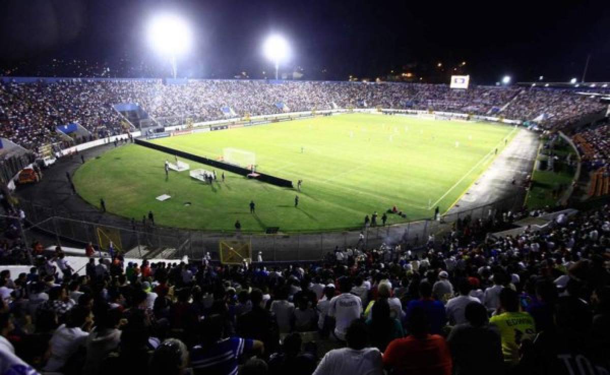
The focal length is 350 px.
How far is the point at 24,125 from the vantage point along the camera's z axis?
48531mm

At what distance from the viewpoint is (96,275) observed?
13.2 m

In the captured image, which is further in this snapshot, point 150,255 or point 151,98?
point 151,98

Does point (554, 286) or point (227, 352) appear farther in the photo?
point (554, 286)

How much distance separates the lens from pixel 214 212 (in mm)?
29750

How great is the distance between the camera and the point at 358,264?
17.3 metres

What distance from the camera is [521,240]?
57.8 ft

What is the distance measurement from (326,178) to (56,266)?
93.8 feet

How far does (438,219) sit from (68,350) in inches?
1057

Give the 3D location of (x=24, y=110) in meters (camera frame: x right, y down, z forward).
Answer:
(-42.32, -11.60, 52.03)

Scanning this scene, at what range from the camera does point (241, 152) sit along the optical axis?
43719 mm

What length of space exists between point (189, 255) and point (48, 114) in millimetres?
48830

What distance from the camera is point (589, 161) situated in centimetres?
4166

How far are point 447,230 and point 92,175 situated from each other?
1485 inches

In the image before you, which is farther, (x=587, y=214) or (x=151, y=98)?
(x=151, y=98)

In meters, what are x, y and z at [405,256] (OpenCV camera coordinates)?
(5.93, 4.05, 20.30)

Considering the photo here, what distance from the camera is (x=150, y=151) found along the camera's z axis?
5109 cm

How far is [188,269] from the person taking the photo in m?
14.5

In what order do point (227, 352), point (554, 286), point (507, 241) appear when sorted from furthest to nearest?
1. point (507, 241)
2. point (554, 286)
3. point (227, 352)

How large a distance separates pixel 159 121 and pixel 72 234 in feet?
169

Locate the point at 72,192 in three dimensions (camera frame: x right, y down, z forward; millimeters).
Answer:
(-22638, 521, 33688)

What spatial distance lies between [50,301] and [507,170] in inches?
1928

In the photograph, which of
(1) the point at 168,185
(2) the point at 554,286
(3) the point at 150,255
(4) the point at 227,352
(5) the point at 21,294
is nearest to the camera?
(4) the point at 227,352
